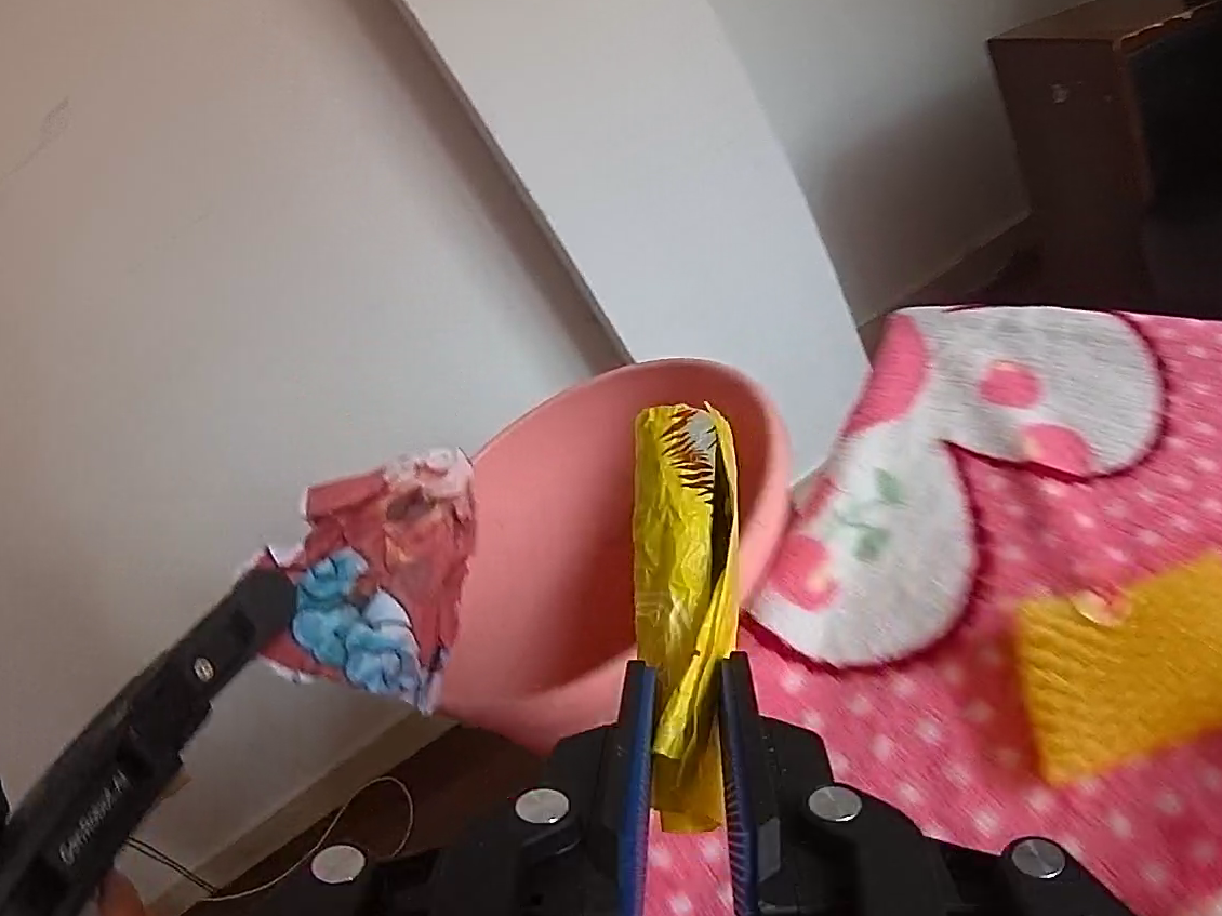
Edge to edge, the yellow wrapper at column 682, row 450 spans 2.0 cm.
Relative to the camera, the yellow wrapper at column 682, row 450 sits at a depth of 14.5 cm.
